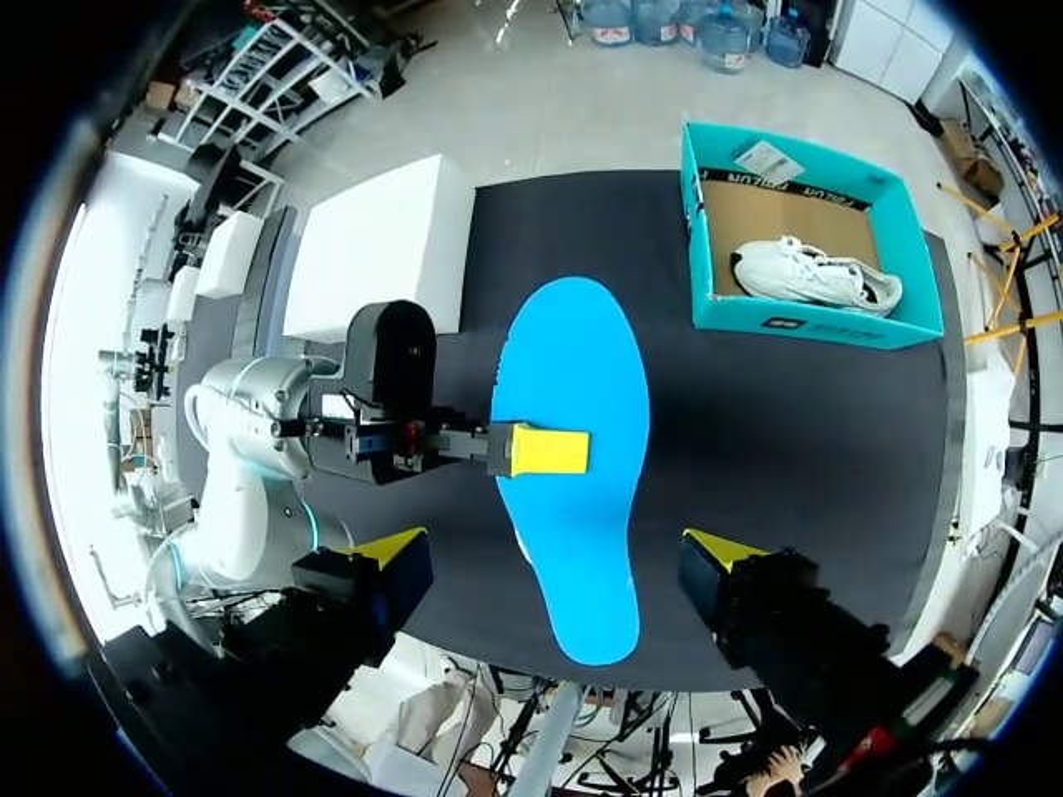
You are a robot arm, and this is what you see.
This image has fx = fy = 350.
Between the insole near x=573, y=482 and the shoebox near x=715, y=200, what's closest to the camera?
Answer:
insole
